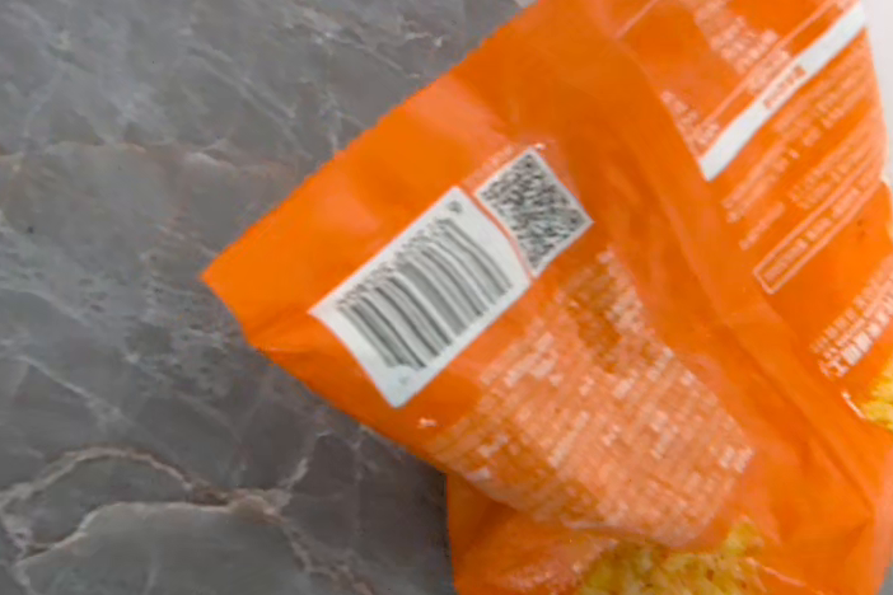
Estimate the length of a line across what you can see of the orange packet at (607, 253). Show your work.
Physical span ≈ 11.1 cm
Edges: (454, 67), (879, 583)
Span in the image = √((879 − 454)² + (583 − 67)²) = 668 px
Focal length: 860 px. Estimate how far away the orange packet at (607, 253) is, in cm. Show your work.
Distance = focal length × physical span ÷ span in the image = 860 × 11.1 ÷ 668 = 14.3 cm
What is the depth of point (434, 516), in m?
0.156
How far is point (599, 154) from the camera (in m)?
0.138
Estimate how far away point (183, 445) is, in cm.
13.6
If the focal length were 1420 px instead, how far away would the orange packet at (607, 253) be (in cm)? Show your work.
Distance = focal length × physical span ÷ span in the image = 1420 × 11.1 ÷ 668 = 23.6 cm
